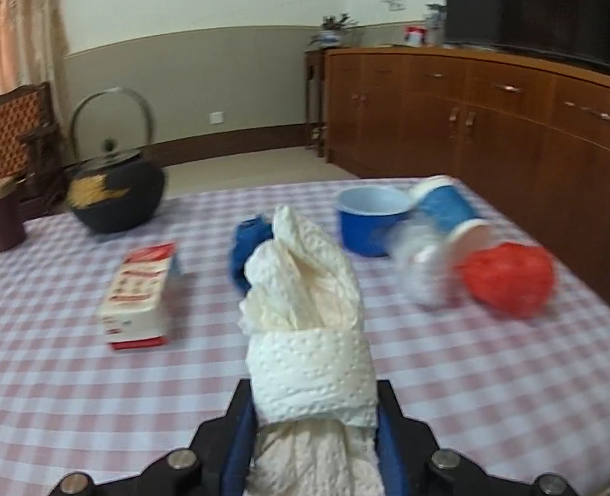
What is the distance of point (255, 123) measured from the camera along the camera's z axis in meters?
2.63

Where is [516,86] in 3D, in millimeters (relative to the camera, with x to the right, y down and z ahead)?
(685, -560, 988)

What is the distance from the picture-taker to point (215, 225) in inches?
17.75

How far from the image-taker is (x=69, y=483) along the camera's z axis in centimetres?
5.6

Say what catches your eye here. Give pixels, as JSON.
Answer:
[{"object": "clear crumpled wrapper", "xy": [419, 264]}]

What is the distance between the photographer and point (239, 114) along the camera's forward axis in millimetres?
2544

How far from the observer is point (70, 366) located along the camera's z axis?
0.23 meters

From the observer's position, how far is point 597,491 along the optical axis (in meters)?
0.14

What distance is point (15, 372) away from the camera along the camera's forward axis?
223 mm

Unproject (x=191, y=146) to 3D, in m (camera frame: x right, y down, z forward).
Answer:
(-0.814, -0.754, 2.508)

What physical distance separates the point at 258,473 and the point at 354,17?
2939 mm

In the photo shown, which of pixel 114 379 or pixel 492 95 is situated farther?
pixel 492 95

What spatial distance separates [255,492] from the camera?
3.32 inches

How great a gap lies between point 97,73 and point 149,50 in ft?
1.25

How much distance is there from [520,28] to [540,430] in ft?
5.17

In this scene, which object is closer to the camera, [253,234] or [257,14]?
[253,234]

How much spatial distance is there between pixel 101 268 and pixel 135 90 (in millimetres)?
2326

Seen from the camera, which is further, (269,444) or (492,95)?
(492,95)
